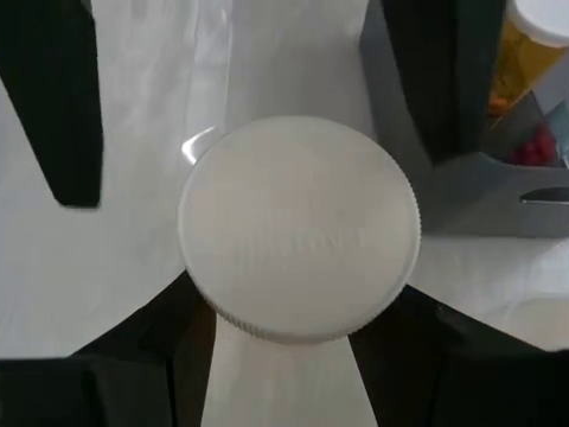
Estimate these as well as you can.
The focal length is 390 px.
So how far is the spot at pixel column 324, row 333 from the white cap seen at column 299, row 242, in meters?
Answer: Roughly 0.016 meters.
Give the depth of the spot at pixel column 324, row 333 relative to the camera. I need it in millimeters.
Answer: The camera is 64 millimeters from the spot at pixel column 324, row 333.
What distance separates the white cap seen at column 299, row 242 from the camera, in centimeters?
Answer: Its depth is about 6.9 centimeters.
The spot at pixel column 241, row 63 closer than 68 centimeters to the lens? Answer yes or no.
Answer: yes
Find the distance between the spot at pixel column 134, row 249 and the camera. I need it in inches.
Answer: That's 8.0 inches.
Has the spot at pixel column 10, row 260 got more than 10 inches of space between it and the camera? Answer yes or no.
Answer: no
